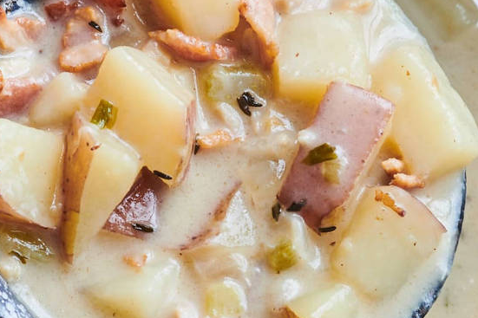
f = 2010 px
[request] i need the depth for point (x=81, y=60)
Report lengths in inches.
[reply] That's 12.3in.
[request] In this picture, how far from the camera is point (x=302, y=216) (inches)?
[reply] The depth is 12.3in.
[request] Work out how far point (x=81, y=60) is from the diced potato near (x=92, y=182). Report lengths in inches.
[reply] They're about 0.9in apart.
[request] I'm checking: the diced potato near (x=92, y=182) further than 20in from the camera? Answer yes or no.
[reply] No
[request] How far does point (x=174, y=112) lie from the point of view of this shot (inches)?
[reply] It's 12.0in away.
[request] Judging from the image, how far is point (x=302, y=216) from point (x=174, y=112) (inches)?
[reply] Estimated: 1.0in.
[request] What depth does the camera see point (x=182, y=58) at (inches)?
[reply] Close to 12.4in.
